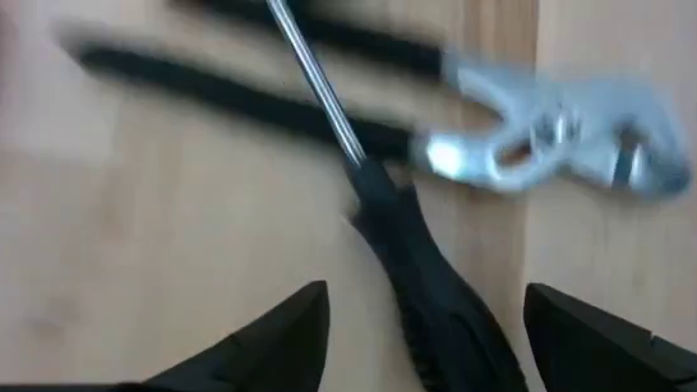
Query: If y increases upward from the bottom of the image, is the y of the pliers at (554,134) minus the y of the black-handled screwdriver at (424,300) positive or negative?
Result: positive
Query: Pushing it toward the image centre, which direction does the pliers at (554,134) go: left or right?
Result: left
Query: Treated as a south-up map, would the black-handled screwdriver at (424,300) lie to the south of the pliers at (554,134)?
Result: no
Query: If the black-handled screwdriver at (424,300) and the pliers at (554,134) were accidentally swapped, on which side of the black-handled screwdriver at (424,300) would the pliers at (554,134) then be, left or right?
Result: left
